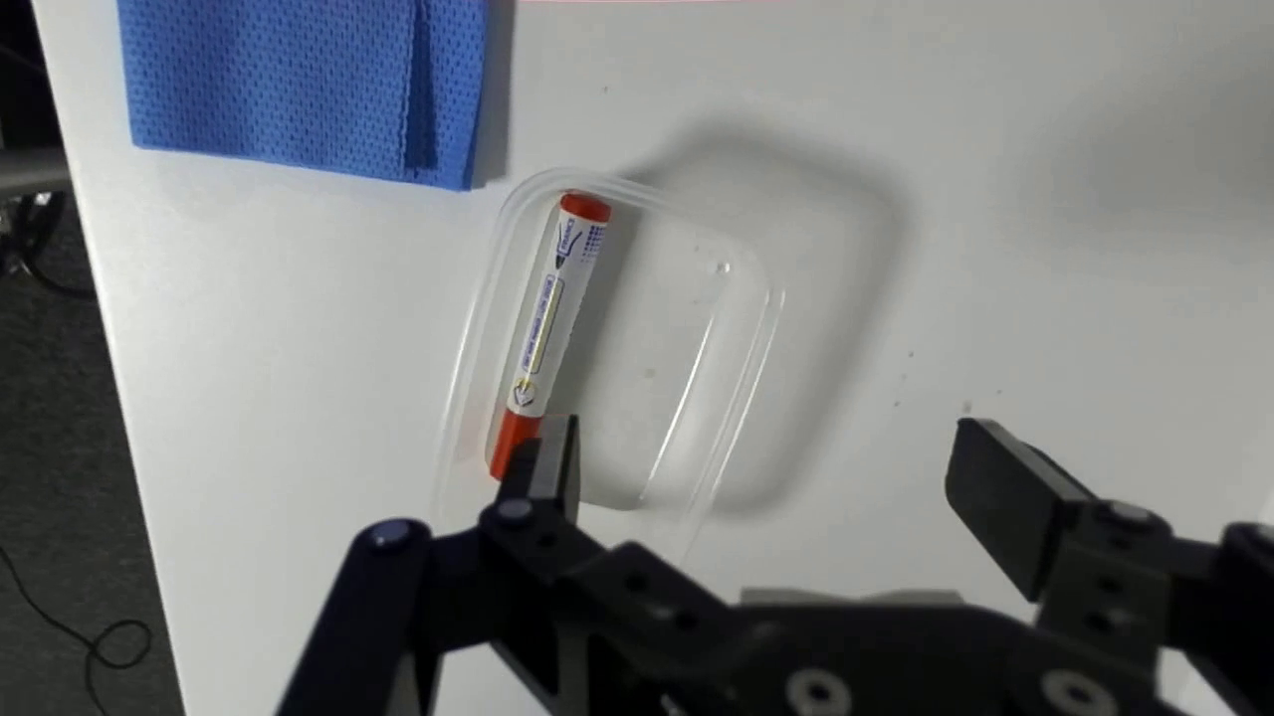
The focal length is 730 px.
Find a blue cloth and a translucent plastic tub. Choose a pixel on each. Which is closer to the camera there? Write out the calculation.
Blue cloth: at (329, 86), depth ≈ 28.2 cm
Translucent plastic tub: at (679, 314), depth ≈ 32.7 cm
Depths: 28.2 < 32.7
Answer: blue cloth
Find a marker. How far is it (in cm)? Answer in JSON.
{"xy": [581, 210], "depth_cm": 30.1}
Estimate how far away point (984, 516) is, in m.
0.151
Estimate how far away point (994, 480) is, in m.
0.148
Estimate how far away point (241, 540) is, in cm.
35.3
